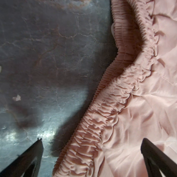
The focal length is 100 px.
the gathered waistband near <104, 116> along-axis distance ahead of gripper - 4 cm.
